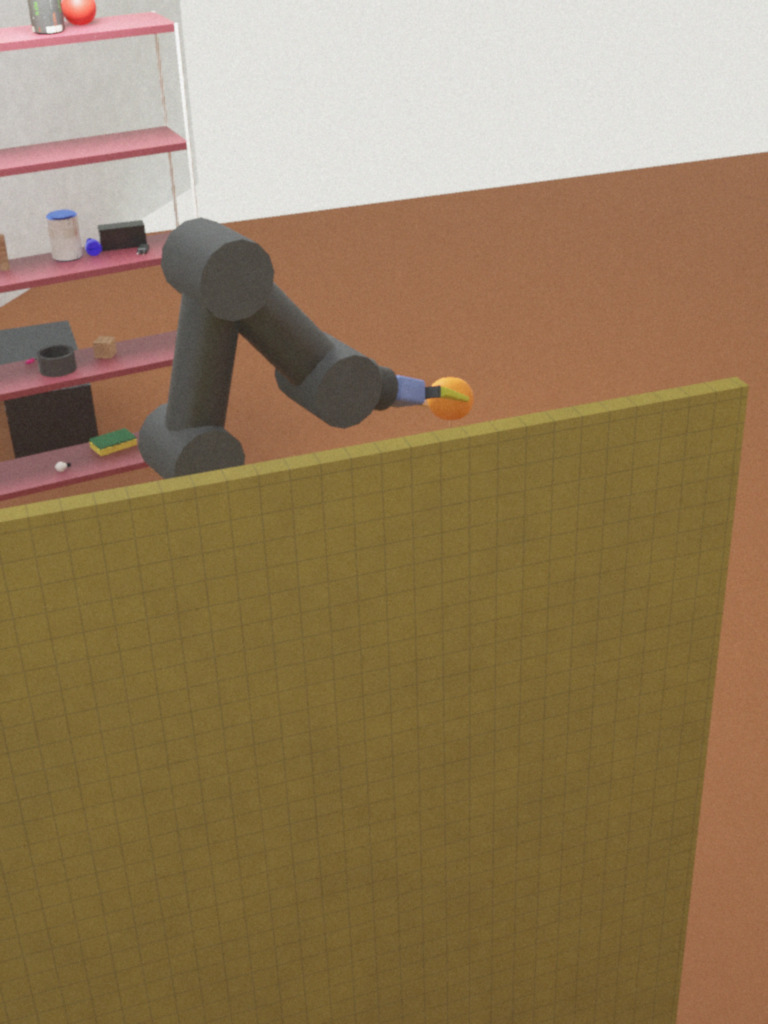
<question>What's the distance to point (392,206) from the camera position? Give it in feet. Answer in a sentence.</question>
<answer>From where the picture was taken, point (392,206) is about 20.6 feet away.</answer>
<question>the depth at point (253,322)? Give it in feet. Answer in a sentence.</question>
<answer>In this image, the depth of point (253,322) is roughly 5.8 feet.</answer>
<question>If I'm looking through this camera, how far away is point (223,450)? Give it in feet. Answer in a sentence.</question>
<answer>In camera coordinates, point (223,450) has a depth of 5.9 feet.</answer>
